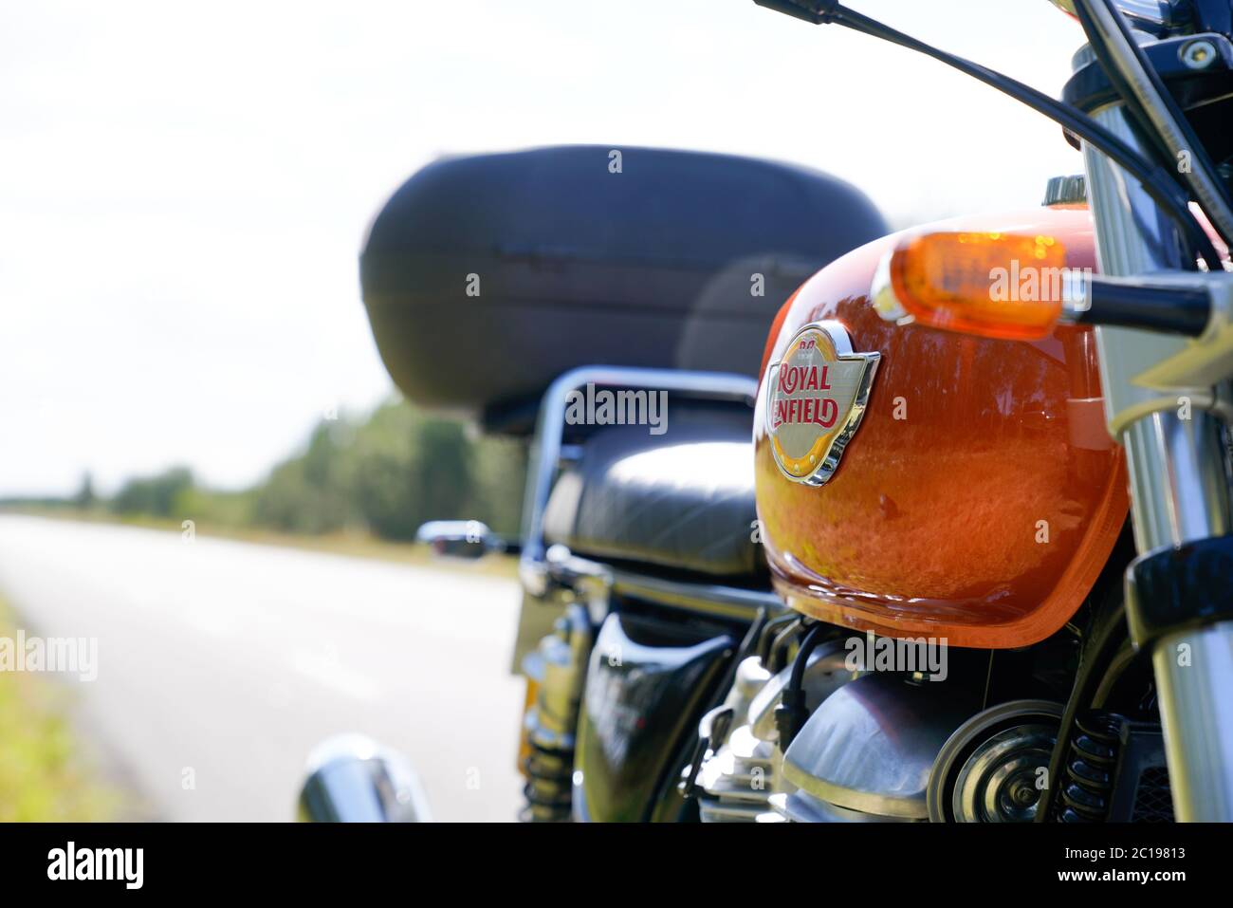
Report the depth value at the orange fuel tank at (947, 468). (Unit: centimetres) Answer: About 96.2 cm
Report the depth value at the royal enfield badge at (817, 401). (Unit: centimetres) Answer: About 102.0 cm
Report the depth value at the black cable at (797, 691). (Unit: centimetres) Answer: About 110.7 cm
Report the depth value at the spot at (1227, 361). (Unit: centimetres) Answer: About 75.3 cm
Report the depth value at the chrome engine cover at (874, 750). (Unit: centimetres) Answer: About 101.2 cm
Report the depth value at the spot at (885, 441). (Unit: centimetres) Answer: About 98.5 cm
